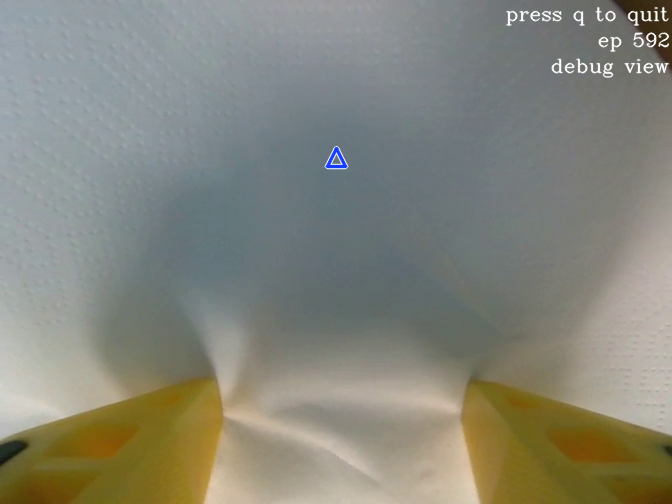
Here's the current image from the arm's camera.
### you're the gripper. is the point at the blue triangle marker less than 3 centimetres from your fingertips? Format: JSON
{"estimate": false}

